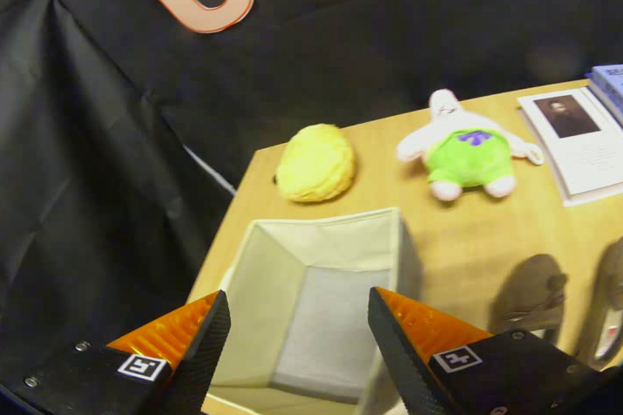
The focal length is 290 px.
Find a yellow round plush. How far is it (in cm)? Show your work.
Pixel: (316, 162)
Edge pixels: (278, 163), (355, 163)
Size in the image = 355 - 278 = 77 px
True size ≈ 14.7 cm
Distance from the camera = focal length · true size / size in the image = 290 · 14.7 / 77 = 55.4 cm
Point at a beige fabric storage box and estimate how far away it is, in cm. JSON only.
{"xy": [331, 234], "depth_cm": 33.8}
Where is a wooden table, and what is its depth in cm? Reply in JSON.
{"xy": [514, 226], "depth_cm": 32.4}
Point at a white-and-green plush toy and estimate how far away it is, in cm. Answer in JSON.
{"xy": [469, 149], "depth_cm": 34.8}
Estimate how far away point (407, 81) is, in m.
0.631
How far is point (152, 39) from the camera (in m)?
0.720
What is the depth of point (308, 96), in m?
0.768
